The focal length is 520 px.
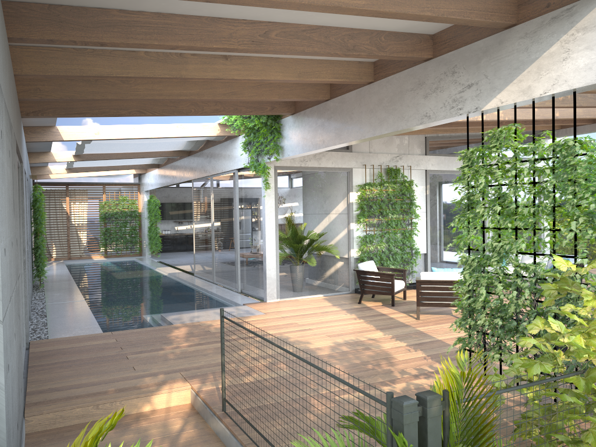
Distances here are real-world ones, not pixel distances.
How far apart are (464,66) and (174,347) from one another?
16.0 ft

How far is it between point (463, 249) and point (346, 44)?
246 centimetres

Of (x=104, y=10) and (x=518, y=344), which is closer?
(x=518, y=344)

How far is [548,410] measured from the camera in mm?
3049

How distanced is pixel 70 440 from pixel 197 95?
170 inches

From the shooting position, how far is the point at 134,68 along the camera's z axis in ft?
17.6

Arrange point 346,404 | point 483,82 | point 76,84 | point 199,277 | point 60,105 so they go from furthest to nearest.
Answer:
point 199,277, point 60,105, point 76,84, point 483,82, point 346,404

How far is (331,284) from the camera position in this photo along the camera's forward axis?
1074cm

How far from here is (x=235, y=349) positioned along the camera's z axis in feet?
21.7

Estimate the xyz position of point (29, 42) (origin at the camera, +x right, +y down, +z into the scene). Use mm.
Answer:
(-2092, -1411, 4029)

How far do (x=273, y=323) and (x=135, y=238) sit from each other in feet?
49.6

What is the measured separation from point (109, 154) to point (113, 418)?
13.4 metres

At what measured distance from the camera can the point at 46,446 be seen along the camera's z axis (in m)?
4.31

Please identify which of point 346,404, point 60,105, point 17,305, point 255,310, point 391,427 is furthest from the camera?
point 255,310

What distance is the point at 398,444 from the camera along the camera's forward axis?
2225 mm

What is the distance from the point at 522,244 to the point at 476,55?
1.93 metres

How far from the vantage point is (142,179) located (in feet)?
70.3

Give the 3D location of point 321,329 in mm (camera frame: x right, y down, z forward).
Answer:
(350, 1568, 7661)

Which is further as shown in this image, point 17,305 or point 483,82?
point 483,82

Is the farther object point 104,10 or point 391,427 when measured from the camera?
point 104,10

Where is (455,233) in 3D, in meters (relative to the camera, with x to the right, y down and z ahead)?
(3.74, 0.24, 12.25)

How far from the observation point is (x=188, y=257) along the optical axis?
20.9 m

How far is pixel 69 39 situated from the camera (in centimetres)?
405
